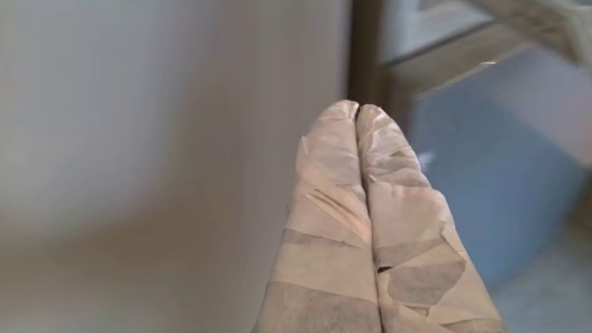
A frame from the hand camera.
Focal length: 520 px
I'd like the distance from the camera to point (217, 184). (Unit: centimetres) A rough figure will do. Digits only.
58

Point (500, 230) to point (103, 189), how far in centimetres? A rough figure will do. Digits only.
78

What distance is point (498, 147) from the camera at in centimetres? A rough figure will do. Digits only.
74

